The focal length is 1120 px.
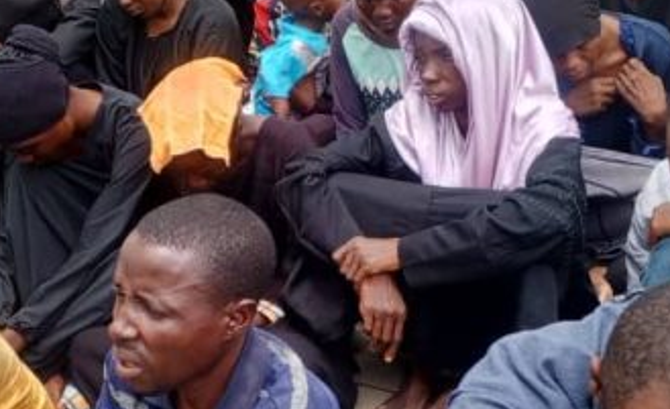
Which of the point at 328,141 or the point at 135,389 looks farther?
the point at 328,141

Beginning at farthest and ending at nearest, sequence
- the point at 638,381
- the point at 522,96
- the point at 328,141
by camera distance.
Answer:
1. the point at 328,141
2. the point at 522,96
3. the point at 638,381

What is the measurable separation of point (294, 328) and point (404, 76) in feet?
2.77

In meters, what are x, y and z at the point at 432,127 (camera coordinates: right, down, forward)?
(0.28, -0.22, 3.32)

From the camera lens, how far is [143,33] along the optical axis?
4.35m

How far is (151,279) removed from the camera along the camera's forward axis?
1.91m

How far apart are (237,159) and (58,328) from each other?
0.77m

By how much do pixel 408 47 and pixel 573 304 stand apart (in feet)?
2.91

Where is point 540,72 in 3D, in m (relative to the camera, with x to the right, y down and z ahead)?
(0.57, -0.36, 3.25)

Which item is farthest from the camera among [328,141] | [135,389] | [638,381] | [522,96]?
[328,141]

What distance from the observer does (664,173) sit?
296 cm

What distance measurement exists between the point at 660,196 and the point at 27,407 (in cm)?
166

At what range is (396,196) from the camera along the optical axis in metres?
3.20

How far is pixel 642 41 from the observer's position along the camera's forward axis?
371cm

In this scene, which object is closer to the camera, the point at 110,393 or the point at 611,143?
the point at 110,393

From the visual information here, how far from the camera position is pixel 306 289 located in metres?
3.34

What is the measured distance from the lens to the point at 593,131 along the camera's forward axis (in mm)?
3653

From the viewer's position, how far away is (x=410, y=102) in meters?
3.36

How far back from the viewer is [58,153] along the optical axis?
11.2 feet

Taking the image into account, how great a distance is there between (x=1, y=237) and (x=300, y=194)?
103 cm

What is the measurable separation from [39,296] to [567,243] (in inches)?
61.6

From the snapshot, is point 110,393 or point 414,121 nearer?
point 110,393

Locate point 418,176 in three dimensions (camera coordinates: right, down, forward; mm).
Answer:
(238, -80, 3316)
